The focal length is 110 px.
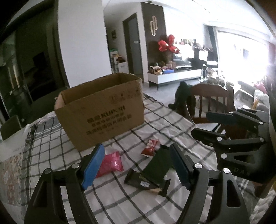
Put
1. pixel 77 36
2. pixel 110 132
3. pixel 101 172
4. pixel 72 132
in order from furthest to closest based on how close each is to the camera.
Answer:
pixel 77 36
pixel 110 132
pixel 72 132
pixel 101 172

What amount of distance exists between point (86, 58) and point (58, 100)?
1.15 m

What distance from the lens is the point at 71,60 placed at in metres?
0.97

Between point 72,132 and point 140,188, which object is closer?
point 140,188

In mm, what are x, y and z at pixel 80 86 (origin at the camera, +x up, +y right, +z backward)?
(102, -187, -312)

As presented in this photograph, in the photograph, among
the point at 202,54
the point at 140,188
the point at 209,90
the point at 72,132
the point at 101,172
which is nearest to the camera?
the point at 140,188

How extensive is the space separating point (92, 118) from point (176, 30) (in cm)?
327.4

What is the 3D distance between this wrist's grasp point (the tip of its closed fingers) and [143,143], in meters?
0.16

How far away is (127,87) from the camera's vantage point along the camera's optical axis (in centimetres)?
25.0

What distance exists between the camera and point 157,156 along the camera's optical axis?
22.3 cm

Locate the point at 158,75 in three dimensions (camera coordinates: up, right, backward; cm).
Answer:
(88.6, 45.7, -212.8)

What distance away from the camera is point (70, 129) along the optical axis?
0.22 meters

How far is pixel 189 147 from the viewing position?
0.813 ft

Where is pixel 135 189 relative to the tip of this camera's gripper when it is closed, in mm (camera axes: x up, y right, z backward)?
(-113, -3, -50)

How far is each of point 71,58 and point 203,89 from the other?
4.463ft

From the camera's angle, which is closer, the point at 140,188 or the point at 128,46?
the point at 140,188

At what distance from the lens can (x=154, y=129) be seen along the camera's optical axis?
0.32 metres

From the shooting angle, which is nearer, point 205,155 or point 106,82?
point 205,155

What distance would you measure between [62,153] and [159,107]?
0.40 m

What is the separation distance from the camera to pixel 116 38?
123.99 inches

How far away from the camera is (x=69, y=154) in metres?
0.26

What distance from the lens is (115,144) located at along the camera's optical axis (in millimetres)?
288

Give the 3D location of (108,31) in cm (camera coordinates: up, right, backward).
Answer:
(364.6, -119.4, -327.5)

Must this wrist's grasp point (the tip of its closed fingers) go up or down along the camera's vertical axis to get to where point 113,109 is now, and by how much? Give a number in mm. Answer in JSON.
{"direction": "up", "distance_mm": 53}

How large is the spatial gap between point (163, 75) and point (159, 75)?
8.6 cm

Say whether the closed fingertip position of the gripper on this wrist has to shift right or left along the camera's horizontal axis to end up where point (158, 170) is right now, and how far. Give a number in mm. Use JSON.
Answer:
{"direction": "right", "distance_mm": 45}

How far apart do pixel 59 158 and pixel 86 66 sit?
1224 mm
